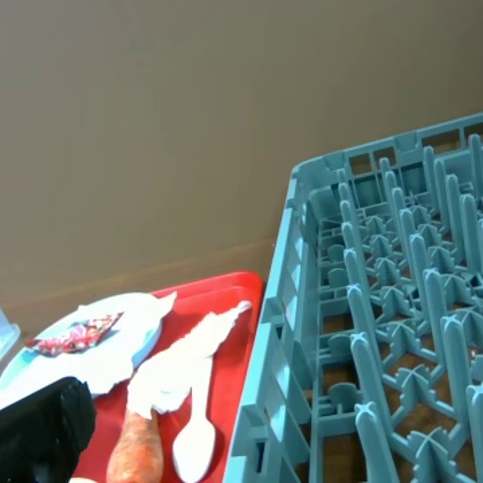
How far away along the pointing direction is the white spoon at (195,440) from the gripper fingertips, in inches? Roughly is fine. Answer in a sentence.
Along the gripper's pointing direction, the white spoon at (195,440) lies ahead of the fingertips by 6 in.

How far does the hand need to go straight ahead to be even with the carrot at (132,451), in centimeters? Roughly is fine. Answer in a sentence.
Only counting the approach direction, the carrot at (132,451) is forward of the fingertip plane by 14 cm.

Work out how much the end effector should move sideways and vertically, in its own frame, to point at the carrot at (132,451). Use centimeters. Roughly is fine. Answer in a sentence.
In the gripper frame, pointing the fingers straight at the carrot at (132,451) calls for a shift of 11 cm left and 19 cm down.

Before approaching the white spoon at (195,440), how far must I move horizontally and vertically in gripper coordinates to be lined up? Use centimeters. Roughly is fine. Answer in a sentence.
To center the white spoon at (195,440) on the tool axis, the gripper moves 8 cm left and 20 cm down.

